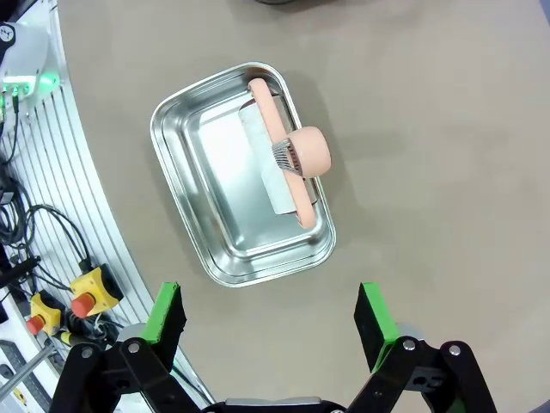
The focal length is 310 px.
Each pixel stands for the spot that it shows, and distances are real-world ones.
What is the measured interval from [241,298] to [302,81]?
0.248m

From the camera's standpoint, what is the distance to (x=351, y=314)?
34.0 cm

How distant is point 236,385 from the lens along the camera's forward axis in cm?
39.0

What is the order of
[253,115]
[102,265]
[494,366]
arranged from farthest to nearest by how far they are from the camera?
[102,265], [494,366], [253,115]

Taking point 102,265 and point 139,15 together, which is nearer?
point 139,15

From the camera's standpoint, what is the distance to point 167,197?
33.2cm

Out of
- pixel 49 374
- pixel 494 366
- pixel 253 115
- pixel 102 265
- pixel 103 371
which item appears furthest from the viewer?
pixel 49 374

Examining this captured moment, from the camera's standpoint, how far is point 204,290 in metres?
0.356

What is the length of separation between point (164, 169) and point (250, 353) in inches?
9.99

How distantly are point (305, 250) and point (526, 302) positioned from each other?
32.1 cm

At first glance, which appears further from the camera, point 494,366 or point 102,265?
point 102,265

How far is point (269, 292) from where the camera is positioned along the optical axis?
34.5 centimetres

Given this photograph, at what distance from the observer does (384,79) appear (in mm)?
274

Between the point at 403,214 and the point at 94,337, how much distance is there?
2.188 ft

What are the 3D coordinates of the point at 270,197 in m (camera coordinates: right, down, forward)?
(-0.006, -0.013, 0.279)

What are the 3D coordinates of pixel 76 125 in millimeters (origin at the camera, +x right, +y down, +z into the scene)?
(-372, -161, 476)

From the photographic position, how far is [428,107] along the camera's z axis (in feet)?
0.900

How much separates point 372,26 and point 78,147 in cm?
52.1

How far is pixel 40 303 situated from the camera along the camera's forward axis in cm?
55.2

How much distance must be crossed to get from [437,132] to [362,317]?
0.239 meters

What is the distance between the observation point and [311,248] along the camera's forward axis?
0.974 ft

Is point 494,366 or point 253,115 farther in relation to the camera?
point 494,366

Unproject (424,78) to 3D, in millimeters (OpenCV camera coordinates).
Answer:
(149, -134, 268)
